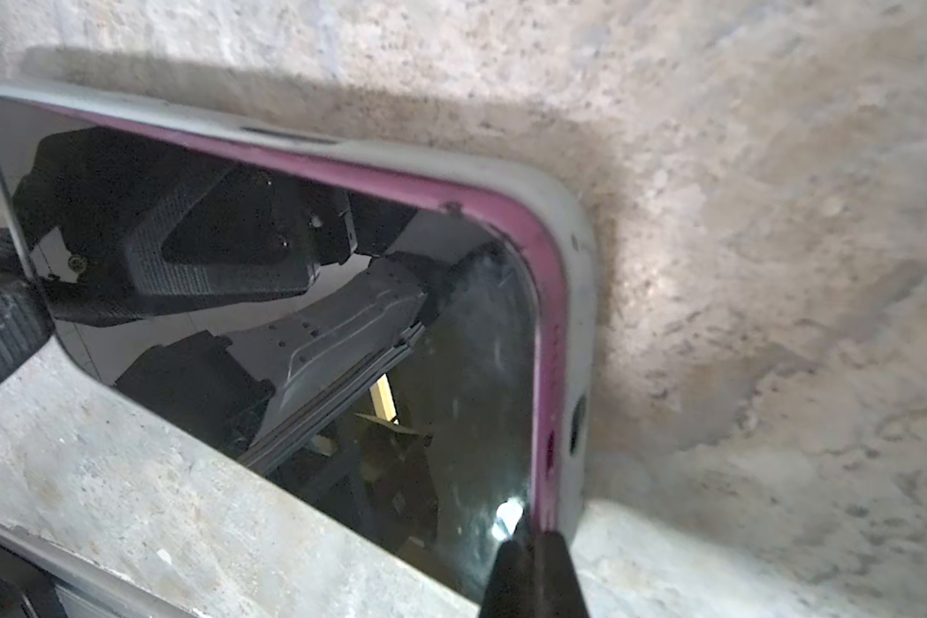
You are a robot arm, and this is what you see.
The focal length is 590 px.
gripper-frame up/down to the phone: 32 mm up
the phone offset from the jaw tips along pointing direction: 25 mm
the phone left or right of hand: Left
